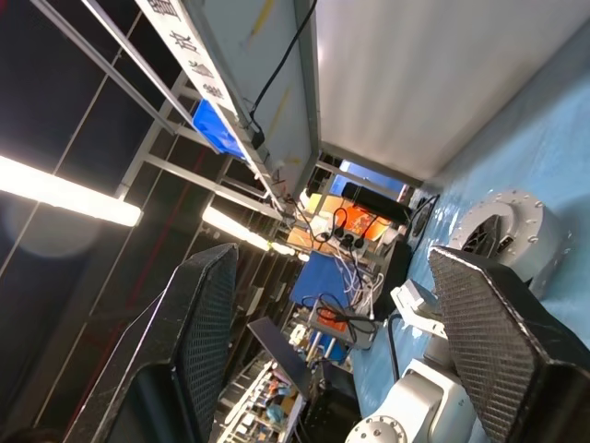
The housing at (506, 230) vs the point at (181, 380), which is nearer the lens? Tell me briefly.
the point at (181, 380)
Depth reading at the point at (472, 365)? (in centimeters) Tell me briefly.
Somewhere near 8.1 cm.
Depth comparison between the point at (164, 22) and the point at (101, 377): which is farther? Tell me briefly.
The point at (164, 22) is the more distant one.
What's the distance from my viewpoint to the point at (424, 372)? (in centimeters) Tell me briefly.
The depth is 26.2 cm.
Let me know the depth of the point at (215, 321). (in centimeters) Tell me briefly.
The point at (215, 321) sits about 7.9 cm away.
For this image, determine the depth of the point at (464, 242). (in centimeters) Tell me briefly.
Approximately 40.2 cm.
